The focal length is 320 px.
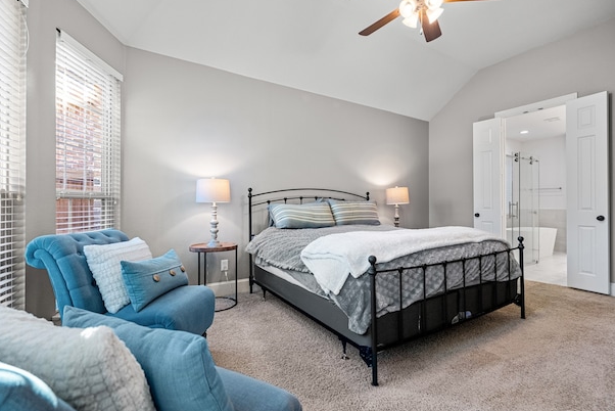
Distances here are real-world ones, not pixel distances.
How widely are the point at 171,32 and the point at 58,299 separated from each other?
2.59 m

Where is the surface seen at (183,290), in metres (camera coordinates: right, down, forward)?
(-0.81, 0.56, 2.08)

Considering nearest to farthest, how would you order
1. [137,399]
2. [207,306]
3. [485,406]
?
[137,399]
[485,406]
[207,306]

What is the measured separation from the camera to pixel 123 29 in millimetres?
2911

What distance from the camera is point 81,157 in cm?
263

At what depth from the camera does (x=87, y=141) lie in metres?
2.69

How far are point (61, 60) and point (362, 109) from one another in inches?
140

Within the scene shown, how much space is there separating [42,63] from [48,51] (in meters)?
0.11

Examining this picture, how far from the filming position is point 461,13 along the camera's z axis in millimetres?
3526

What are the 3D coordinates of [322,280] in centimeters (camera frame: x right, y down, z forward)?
(10, 50, 209)

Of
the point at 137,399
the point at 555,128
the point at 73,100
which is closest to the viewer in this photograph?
the point at 137,399

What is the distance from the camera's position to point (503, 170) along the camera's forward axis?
4.30 m

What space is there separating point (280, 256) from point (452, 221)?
3541 mm

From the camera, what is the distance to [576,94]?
370 cm

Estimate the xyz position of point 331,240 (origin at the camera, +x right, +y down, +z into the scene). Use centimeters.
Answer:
(17, 24, 218)

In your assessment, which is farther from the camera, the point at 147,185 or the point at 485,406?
the point at 147,185

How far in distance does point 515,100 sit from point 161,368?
16.7ft

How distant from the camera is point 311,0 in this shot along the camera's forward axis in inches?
128

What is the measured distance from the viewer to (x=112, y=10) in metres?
2.68

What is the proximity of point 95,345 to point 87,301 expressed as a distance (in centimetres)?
147

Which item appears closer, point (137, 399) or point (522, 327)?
point (137, 399)

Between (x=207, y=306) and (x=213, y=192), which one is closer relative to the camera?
(x=207, y=306)

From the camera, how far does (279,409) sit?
37.3 inches
